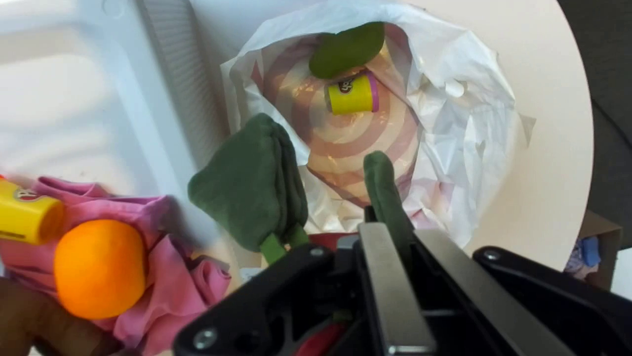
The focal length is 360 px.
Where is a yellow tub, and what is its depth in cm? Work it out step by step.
Pixel: (351, 94)
Opposite edges: (326, 95), (378, 90)
Span in the image = sqrt((378 - 326)^2 + (95 - 90)^2) = 52 px
Actual span ≈ 6.2 cm
Depth = focal length * actual span / span in the image = 360 * 6.2 / 52 = 42.9 cm
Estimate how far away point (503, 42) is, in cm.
47.0
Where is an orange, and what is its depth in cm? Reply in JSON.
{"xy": [100, 269], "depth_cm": 26.0}
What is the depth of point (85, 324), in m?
0.303
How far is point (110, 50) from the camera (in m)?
0.267
